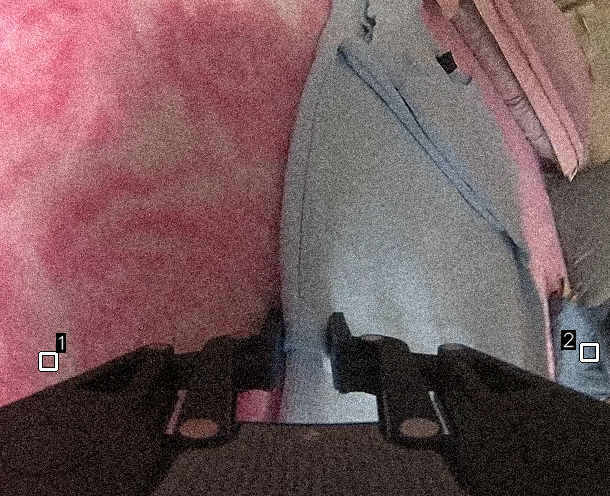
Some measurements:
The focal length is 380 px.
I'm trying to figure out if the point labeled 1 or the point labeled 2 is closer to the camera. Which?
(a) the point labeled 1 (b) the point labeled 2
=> (a) the point labeled 1
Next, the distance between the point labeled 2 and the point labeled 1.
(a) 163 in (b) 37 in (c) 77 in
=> (b) 37 in
